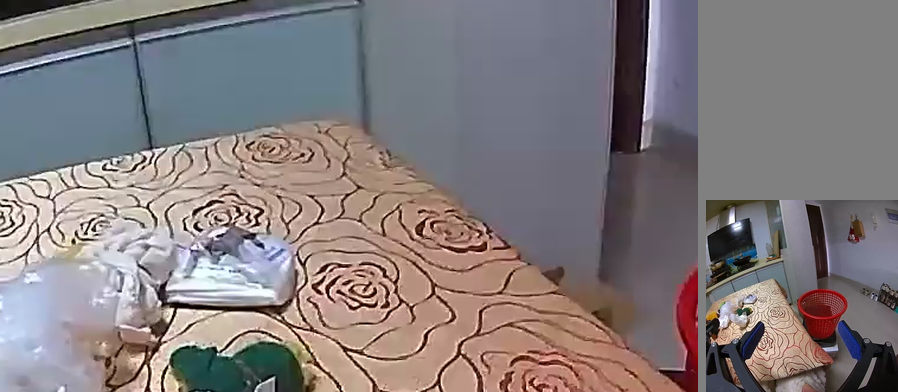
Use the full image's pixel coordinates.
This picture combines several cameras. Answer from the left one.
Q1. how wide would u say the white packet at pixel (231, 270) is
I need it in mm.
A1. Roughly 48 millimetres

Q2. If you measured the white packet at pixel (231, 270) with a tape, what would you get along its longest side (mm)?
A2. Roughly 74 millimetres

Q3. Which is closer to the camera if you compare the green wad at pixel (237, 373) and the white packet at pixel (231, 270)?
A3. The green wad

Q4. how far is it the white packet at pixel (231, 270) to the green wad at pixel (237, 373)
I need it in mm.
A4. Roughly 115 millimetres

